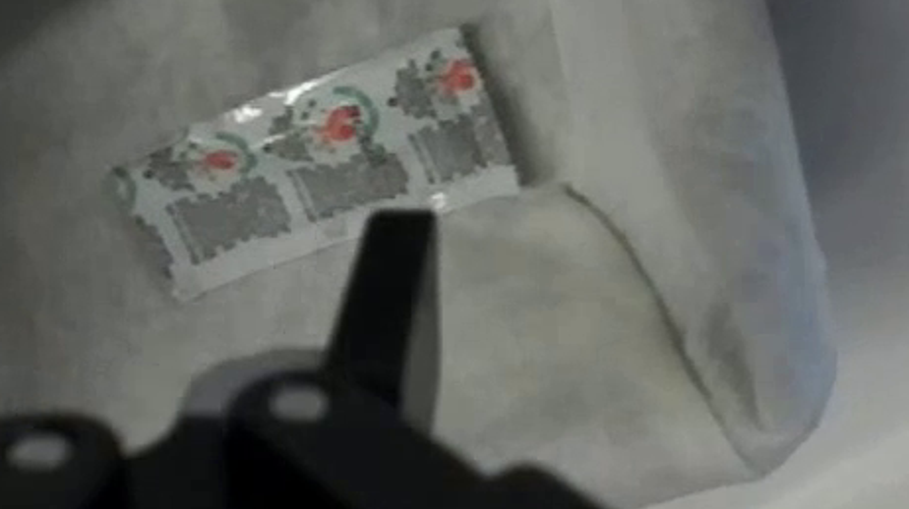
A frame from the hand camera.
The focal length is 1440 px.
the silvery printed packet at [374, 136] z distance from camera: 27.7 cm
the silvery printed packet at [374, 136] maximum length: 7.2 cm
